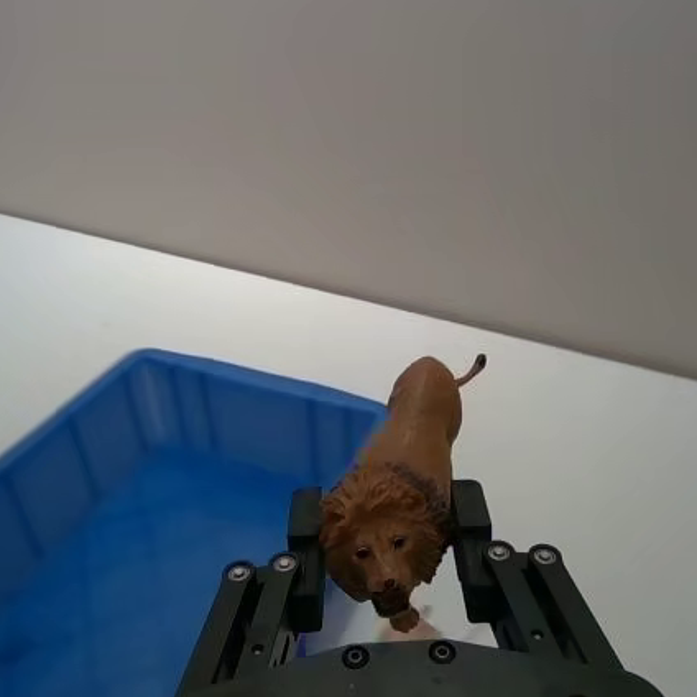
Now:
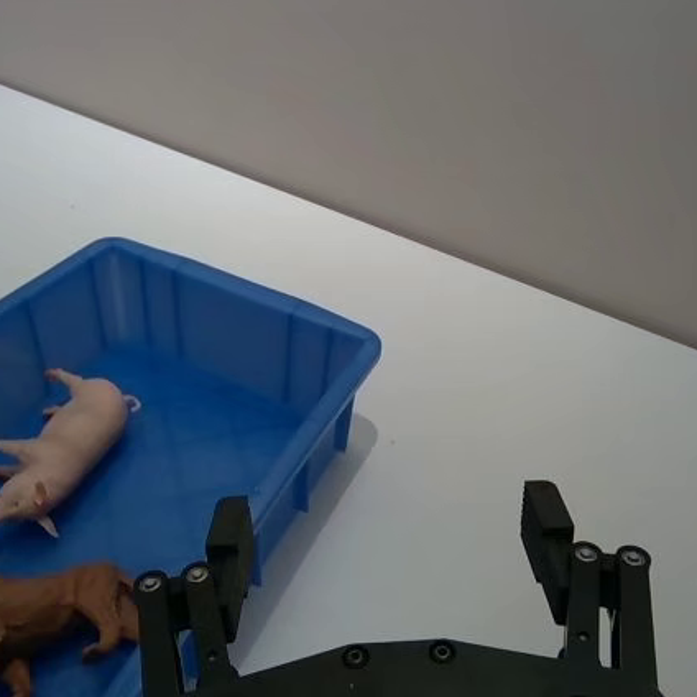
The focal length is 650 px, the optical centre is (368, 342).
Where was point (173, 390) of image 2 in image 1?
[210, 483]
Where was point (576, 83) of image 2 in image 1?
[547, 154]
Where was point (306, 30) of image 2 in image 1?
[298, 139]
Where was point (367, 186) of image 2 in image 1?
[371, 270]
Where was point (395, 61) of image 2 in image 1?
[381, 156]
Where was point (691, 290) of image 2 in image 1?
[689, 327]
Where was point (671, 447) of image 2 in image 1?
[691, 482]
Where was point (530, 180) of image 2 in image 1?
[520, 245]
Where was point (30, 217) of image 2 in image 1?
[66, 339]
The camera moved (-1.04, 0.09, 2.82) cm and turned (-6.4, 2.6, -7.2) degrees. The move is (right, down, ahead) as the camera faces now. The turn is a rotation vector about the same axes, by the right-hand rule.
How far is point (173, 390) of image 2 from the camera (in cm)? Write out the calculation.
Match in image 1: (210, 483)
Lens distortion: small
With the camera's turn undone = (210, 483) rotated by (6.4, -2.6, 7.2) degrees = (169, 387)
Parallax in x = 169 - 173 = -4 px, too small to triangulate
Estimated depth: about 37.9 cm
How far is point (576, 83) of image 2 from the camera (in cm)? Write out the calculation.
Match in image 1: (547, 154)
Lens distortion: small
With the camera's turn undone = (547, 154) rotated by (6.4, -2.6, 7.2) degrees = (549, 99)
Parallax in x = 549 - 576 = -27 px
Pixels from centre = 549 - 368 = 181 px
Depth = (focal length * move right - pixels from centre * move ahead) / parallax = (650 * (-1.04) - 181 * 2.82) / (-27) = (-676 - 510.42) / (-27) = -1186.42 / (-27) = 43.9 cm
